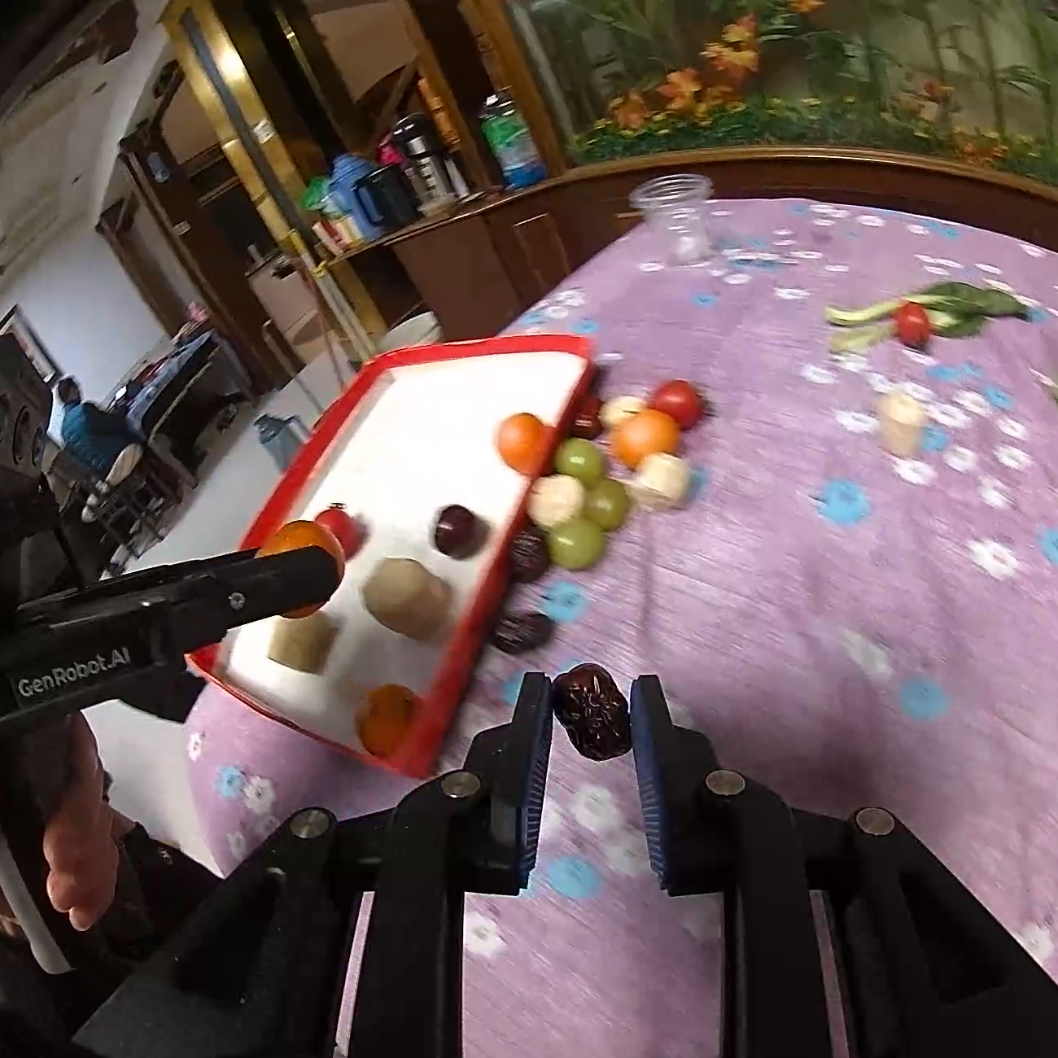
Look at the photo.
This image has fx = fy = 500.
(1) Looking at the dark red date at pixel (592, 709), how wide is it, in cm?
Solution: 1.7cm
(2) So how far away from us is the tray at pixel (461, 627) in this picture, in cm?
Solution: 21.4cm
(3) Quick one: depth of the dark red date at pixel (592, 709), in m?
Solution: 0.120m
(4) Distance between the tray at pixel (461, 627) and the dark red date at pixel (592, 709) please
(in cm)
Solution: 11.1cm
